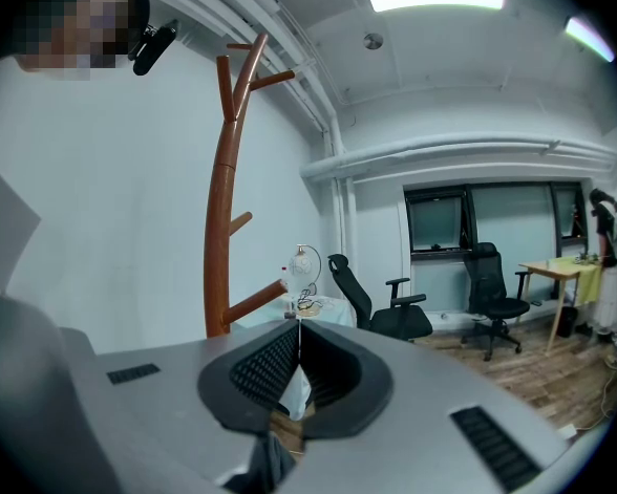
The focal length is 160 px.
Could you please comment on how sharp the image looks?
The image is somewhat soft, with the nearest parts of the gripper looking blurry.
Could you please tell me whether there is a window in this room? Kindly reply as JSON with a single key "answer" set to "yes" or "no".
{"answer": "yes"}
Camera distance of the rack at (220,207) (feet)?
about 0.5 ft
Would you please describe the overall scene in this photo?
This is a wide-angle view of a white-walled room with a wood-look floor, seen over a grey and black gripper in the foreground. A brown wooden post with peg-like branches stands on the left, and two black office chairs are further back near a dark-framed window. There is a light wooden table on the right, and white pipes run along the walls and ceiling.
